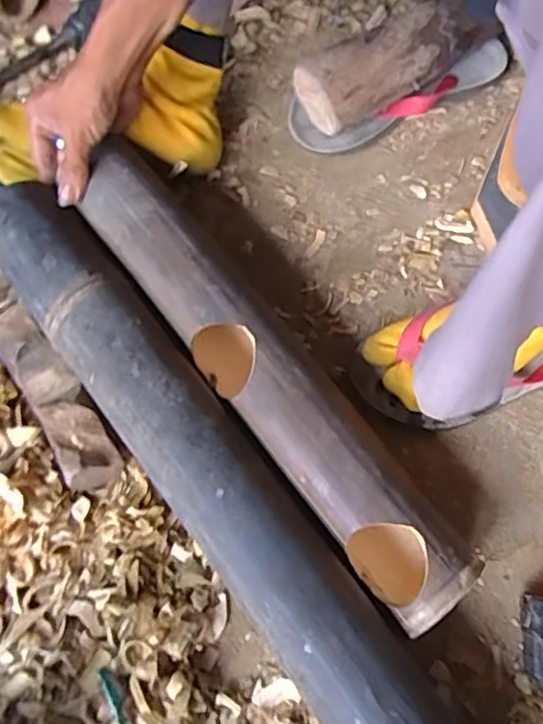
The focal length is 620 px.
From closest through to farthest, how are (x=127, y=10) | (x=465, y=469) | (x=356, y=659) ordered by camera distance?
(x=356, y=659) < (x=127, y=10) < (x=465, y=469)

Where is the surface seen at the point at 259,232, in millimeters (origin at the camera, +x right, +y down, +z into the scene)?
(-9, -120, 598)

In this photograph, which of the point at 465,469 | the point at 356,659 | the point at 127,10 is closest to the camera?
the point at 356,659

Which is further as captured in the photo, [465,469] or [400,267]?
[400,267]

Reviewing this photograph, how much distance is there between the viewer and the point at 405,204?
1.962 feet

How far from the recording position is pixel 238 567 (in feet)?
1.401

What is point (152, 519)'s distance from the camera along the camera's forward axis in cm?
50.6

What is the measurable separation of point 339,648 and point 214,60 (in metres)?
0.498

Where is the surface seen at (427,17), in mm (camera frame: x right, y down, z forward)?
(143, -309, 572)

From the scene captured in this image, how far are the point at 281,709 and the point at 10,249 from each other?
0.417 metres

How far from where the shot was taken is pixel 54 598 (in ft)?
1.603

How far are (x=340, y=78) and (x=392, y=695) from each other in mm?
494

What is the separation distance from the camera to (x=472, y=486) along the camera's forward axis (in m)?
0.506

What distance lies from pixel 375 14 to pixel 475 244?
279 mm

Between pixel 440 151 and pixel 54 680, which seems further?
pixel 440 151

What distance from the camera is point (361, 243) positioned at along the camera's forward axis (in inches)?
23.14

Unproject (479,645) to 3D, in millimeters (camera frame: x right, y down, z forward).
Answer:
(165, 225, 461)

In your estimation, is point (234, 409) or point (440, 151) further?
point (440, 151)

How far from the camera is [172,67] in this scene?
56.9cm

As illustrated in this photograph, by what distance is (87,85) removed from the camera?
48.7 centimetres

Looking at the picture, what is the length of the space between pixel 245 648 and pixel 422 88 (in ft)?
1.736

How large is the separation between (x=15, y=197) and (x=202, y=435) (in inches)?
9.96

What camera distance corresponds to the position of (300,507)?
45.5cm
